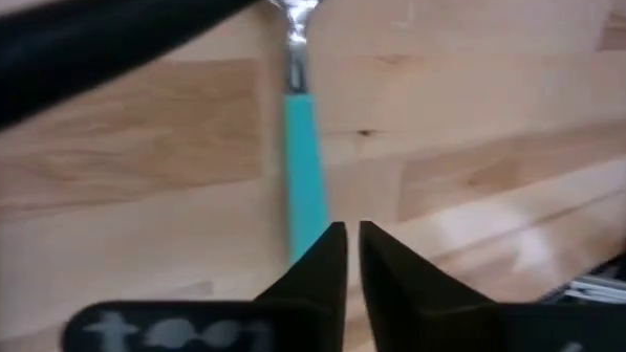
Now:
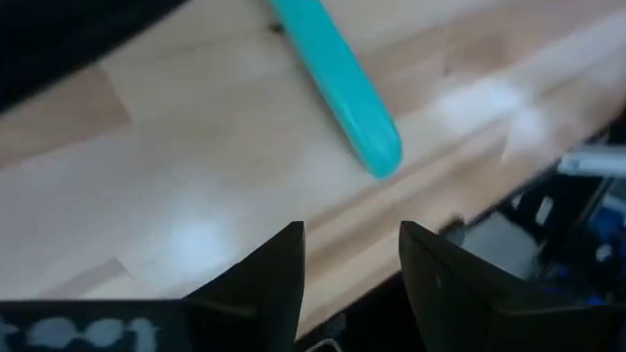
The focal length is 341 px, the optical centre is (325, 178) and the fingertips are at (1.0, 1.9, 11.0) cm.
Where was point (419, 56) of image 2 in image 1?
[449, 169]
